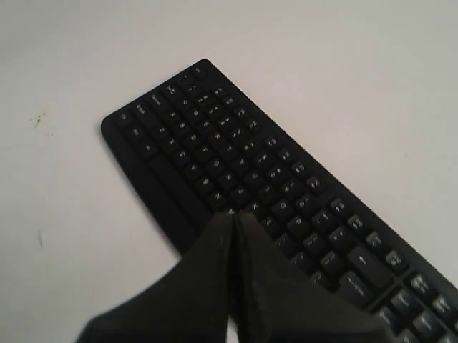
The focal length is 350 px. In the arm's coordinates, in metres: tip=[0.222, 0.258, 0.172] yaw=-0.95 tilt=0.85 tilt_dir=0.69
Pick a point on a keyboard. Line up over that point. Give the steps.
Keyboard: pixel (199, 151)
Where the gripper would land: (242, 309)
Offset right in the image ≈ -0.040 m
Offset up in the image ≈ 0.136 m
Image right, in the arm's axes = (cos(yaw), sin(yaw)) = (cos(-0.95), sin(-0.95)) = (0.582, -0.813)
Image up, in the arm's axes = (-sin(yaw), cos(yaw)) = (0.813, 0.582)
Move = offset right × image right + offset up × image up = -0.040 × (0.582, -0.813) + 0.136 × (0.813, 0.582) = (0.087, 0.112) m
New position = tip + move = (0.222, 0.258) + (0.087, 0.112) = (0.309, 0.370) m
Length of the move = √(0.087² + 0.112²) = 0.142 m
Lined up before moving (within 0.02 m)? 0.142 ≥ 0.02, so no
